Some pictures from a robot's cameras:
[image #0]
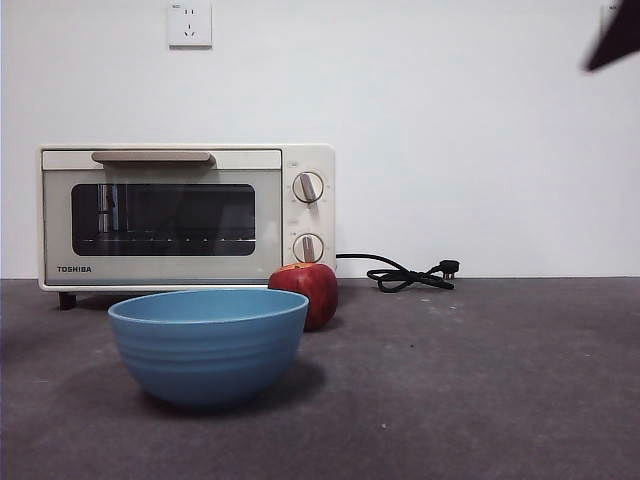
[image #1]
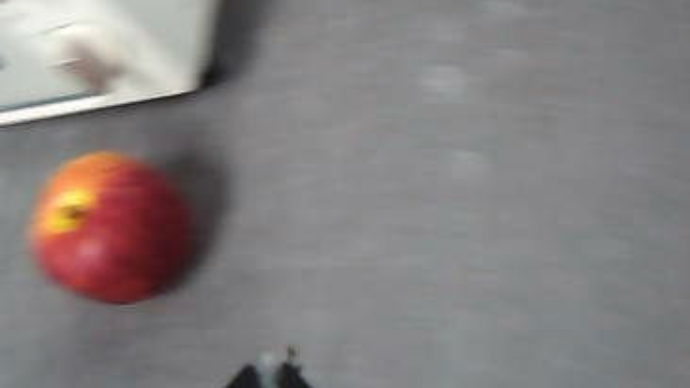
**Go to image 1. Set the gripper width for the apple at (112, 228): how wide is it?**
80 millimetres

